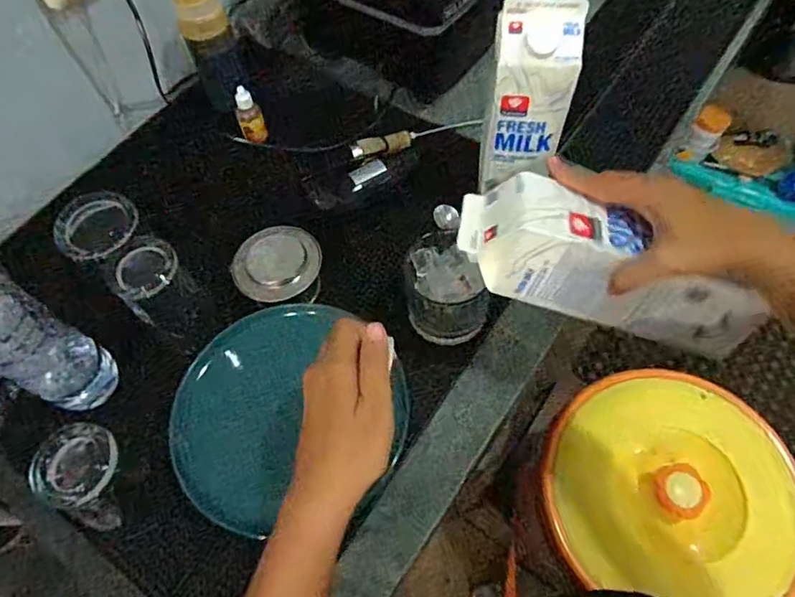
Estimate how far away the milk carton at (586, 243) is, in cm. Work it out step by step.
Endpoints: (460, 217), (768, 309)
True size ≈ 24.5 cm
Size in pixels = √((768 - 460)² + (309 - 217)²) = 321 px
Focal length ≈ 550 px
Depth = focal length × true size / size in pixels = 550 × 24.5 / 321 = 42.0 cm
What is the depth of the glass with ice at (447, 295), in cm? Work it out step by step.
Endpoints: (446, 231), (446, 346)
True size ≈ 11.4 cm
Size in pixels = 346 - 231 = 115 px
Depth = focal length × true size / size in pixels = 550 × 11.4 / 115 = 54.5 cm
